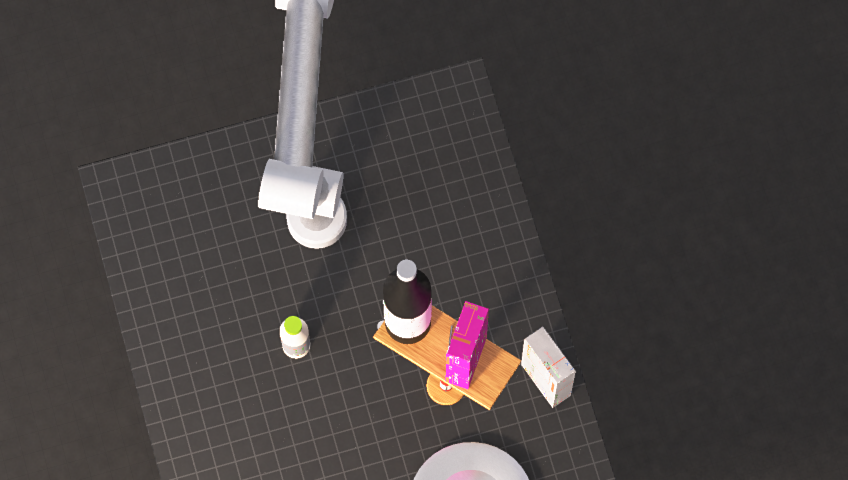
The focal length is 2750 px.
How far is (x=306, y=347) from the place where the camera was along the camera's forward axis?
4715mm

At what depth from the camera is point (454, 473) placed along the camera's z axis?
4.682 metres

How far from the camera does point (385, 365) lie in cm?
474.3

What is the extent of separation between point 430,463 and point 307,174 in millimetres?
636

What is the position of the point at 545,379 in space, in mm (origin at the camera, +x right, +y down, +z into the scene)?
(204, 234, 4627)

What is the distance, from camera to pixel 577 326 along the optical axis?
18.182 ft

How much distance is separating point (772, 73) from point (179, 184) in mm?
1459

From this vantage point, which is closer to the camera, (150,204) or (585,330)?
(150,204)

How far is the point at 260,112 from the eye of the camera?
18.633 ft

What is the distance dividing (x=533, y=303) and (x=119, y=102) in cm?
128.6

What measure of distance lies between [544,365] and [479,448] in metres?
0.215

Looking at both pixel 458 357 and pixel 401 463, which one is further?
pixel 401 463

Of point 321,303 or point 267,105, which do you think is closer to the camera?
point 321,303

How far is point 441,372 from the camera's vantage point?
4.483m

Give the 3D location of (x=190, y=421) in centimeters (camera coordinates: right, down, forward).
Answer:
(-40.0, 31.1, 471.4)

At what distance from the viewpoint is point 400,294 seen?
168.84 inches

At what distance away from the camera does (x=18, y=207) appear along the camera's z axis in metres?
5.619
